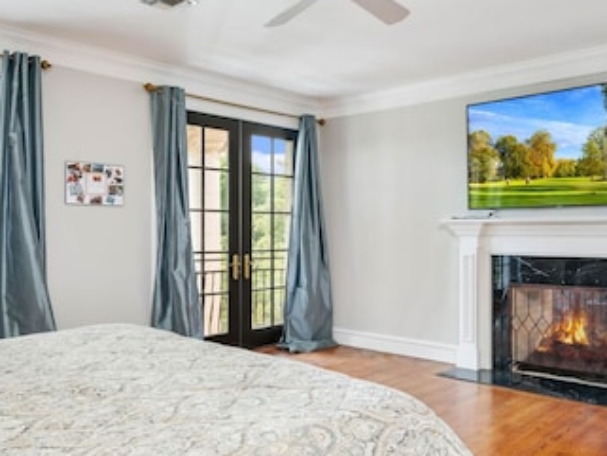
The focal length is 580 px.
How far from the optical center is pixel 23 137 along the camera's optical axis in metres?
3.93

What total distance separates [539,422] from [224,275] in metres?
2.99

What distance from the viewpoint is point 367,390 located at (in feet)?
5.75

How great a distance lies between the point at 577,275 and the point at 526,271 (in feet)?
1.31

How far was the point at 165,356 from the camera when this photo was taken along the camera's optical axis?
2276 mm

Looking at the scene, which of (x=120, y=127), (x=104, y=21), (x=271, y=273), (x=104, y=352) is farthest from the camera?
(x=271, y=273)

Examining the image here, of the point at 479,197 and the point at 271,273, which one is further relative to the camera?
the point at 271,273

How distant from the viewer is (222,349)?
94.8 inches

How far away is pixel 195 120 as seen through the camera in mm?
5169

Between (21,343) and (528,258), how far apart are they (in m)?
3.65

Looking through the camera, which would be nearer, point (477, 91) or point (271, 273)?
point (477, 91)

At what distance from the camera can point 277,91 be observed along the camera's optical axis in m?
5.65

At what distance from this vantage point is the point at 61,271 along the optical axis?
4.22 metres

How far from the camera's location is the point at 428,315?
5.33m

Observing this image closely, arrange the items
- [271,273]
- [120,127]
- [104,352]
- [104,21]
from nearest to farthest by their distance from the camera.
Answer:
[104,352]
[104,21]
[120,127]
[271,273]

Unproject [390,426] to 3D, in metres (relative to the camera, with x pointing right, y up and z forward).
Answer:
(0.24, -0.54, 1.57)

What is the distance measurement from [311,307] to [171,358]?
11.6 ft

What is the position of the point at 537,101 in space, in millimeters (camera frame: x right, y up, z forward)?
(1884, 1016, 4548)

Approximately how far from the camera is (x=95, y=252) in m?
4.42

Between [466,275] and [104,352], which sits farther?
[466,275]

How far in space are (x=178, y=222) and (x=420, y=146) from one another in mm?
2303

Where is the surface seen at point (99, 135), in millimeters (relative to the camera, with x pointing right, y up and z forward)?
(-1518, 696, 4456)

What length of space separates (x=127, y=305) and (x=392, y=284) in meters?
2.43
